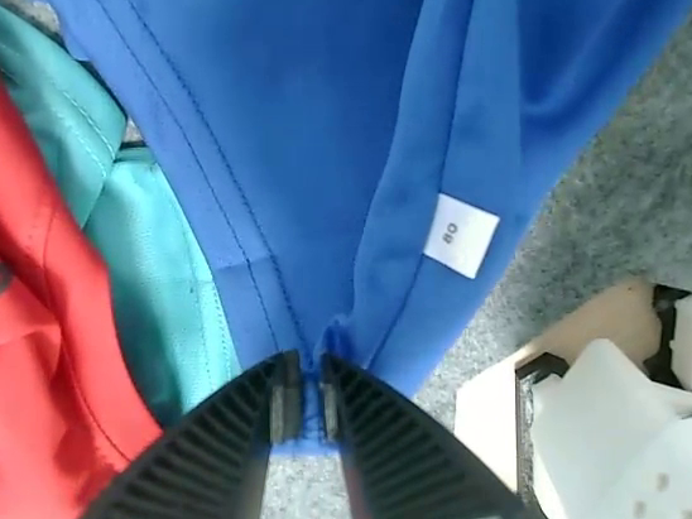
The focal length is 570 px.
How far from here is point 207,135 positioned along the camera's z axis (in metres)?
0.16

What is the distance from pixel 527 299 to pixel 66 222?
0.477 feet

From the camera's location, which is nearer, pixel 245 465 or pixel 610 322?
pixel 245 465

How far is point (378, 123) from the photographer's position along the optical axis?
15.7cm

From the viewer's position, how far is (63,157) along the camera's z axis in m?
0.17

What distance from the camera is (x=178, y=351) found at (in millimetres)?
190

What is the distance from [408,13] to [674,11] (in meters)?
0.07

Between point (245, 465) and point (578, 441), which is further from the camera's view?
point (578, 441)

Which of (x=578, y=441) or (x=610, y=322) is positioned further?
(x=610, y=322)

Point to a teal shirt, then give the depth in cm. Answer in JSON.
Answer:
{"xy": [148, 269], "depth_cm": 18.7}

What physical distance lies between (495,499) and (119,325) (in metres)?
0.14

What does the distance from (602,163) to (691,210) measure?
33 mm

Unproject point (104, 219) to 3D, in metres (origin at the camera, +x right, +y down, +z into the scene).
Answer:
(-0.076, -0.013, 0.179)

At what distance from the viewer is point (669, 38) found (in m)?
0.17

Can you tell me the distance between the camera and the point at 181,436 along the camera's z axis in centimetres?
9.8

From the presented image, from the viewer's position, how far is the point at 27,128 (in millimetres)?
153

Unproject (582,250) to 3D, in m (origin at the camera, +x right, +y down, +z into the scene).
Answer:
(0.078, -0.003, 0.189)

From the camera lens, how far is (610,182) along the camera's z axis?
18.1 cm
